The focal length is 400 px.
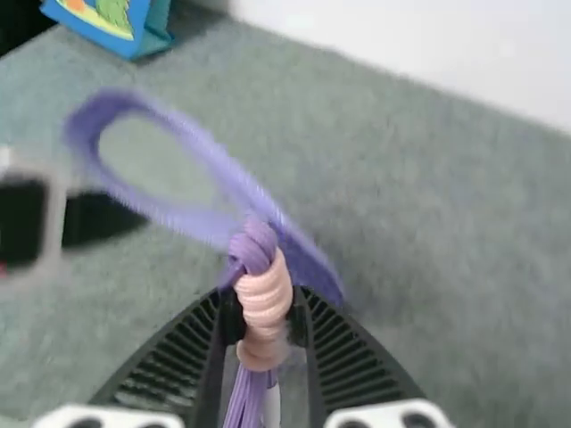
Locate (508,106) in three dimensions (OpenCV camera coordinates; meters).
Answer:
(0.235, -0.119, 0.445)

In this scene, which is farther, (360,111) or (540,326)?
(360,111)

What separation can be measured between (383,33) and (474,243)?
0.271 meters

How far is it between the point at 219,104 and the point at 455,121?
268mm

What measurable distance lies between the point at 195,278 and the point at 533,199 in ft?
1.049

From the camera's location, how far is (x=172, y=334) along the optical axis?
96 mm

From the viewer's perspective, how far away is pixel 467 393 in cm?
28.7

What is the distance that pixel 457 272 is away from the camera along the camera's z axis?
341mm

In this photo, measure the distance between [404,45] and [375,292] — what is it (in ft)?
0.981

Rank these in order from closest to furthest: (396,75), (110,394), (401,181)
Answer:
1. (110,394)
2. (401,181)
3. (396,75)

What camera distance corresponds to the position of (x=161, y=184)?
408mm

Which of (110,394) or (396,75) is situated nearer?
(110,394)

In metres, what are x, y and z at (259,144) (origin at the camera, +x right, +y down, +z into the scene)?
(-0.038, -0.076, 0.435)

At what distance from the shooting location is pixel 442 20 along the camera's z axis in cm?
42.4

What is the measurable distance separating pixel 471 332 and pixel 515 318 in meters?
0.038

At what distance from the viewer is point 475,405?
0.282m

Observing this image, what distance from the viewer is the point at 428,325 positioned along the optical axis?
1.037ft

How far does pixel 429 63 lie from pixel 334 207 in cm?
22.0

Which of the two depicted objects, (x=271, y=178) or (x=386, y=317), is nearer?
(x=386, y=317)

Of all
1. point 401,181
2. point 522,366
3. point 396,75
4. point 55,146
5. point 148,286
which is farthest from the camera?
point 396,75

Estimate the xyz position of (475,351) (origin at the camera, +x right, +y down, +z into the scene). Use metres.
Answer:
(0.136, 0.103, 0.303)

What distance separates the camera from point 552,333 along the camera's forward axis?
30.8 centimetres

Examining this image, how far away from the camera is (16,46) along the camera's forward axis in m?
0.641
